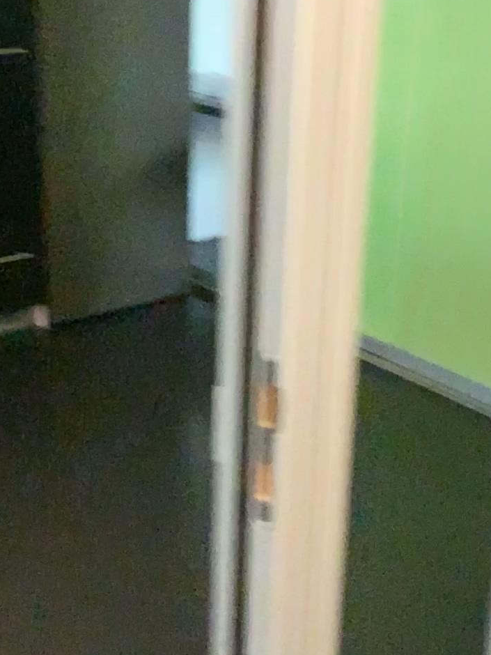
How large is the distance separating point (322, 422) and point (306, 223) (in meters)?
0.21

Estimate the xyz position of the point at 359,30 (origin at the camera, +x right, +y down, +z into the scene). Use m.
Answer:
(0.10, -0.26, 0.97)

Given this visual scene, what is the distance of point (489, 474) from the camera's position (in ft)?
10.4

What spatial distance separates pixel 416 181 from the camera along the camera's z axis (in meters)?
3.69

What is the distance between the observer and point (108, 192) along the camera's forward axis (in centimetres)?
401

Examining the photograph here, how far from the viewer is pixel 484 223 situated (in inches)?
139

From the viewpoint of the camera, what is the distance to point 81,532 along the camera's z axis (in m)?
2.86

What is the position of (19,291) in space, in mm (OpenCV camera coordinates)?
(-811, -128, 3912)

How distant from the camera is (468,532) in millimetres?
2922

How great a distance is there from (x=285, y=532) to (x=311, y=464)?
82 millimetres

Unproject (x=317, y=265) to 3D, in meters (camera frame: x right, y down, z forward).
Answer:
(0.07, -0.06, 1.05)

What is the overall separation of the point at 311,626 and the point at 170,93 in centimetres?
314

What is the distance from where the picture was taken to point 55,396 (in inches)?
140

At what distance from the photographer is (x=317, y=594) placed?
1182mm

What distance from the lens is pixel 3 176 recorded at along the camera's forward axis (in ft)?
12.3
